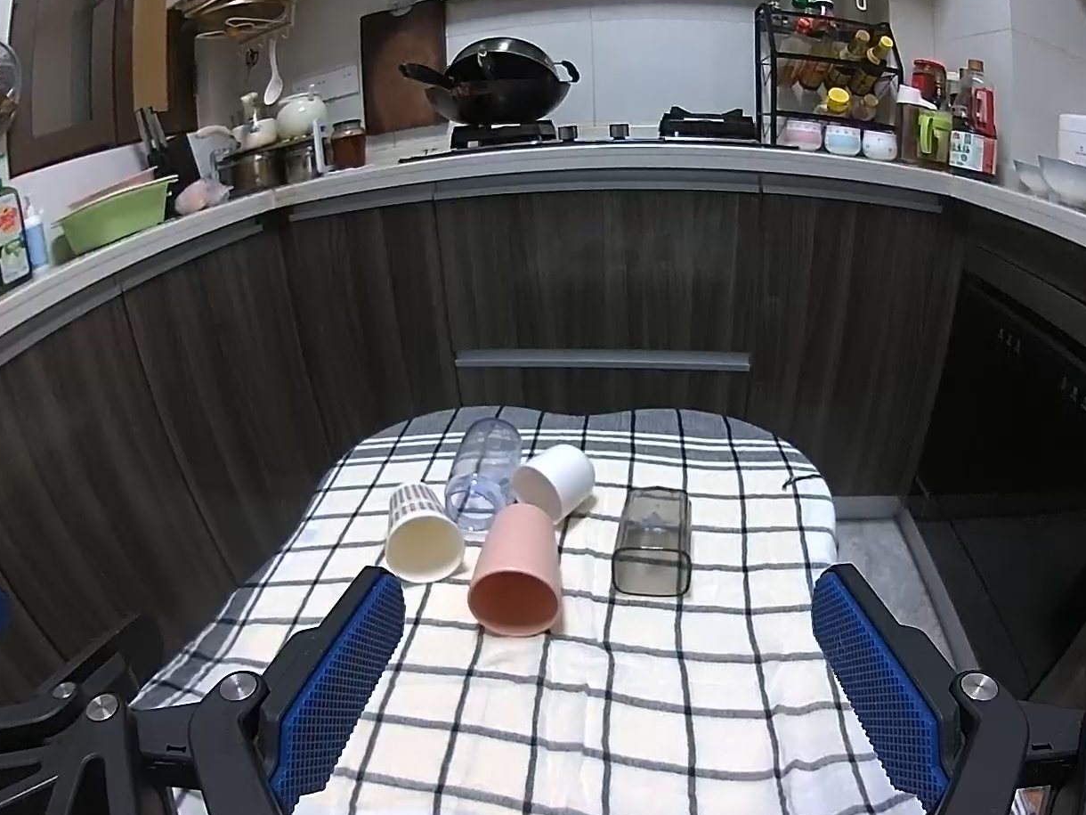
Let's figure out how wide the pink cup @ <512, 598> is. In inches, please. 2.6 inches
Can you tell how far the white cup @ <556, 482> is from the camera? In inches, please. 20.5 inches
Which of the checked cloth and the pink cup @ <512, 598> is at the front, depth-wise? the checked cloth
